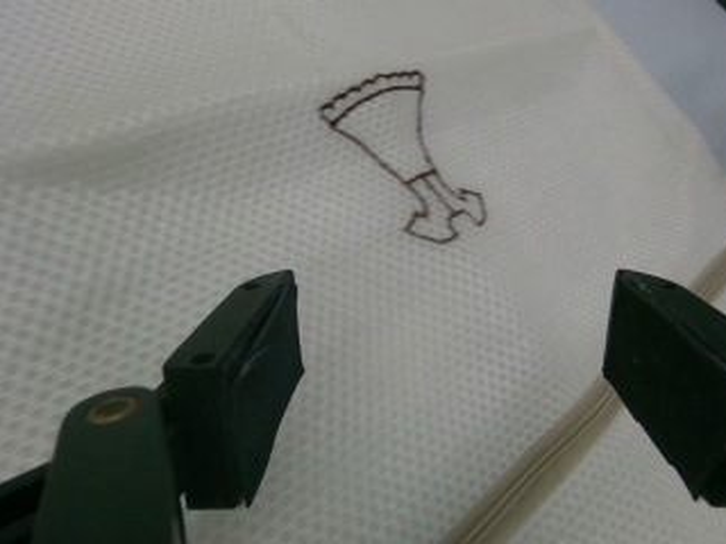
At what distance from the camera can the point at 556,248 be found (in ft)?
0.717

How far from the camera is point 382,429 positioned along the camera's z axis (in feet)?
0.512

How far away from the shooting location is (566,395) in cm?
18.6

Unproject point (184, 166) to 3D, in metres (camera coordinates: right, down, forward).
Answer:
(-0.060, -0.036, 0.172)

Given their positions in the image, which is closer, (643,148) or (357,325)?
(357,325)

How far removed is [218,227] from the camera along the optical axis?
169 mm

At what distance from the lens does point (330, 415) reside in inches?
6.02

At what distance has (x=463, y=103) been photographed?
235 millimetres

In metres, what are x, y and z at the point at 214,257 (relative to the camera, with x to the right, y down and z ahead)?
(-0.048, -0.005, 0.164)

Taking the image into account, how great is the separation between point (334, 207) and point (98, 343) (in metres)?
0.088

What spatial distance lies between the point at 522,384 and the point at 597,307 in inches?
2.37

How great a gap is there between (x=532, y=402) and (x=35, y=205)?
0.176 meters

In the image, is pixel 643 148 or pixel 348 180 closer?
pixel 348 180

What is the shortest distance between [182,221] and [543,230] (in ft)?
0.498

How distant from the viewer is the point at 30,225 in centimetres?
15.0

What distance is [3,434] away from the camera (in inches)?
5.03

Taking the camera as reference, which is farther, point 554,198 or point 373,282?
point 554,198

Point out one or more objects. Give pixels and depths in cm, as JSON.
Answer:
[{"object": "motif", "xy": [407, 159], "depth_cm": 20.9}]
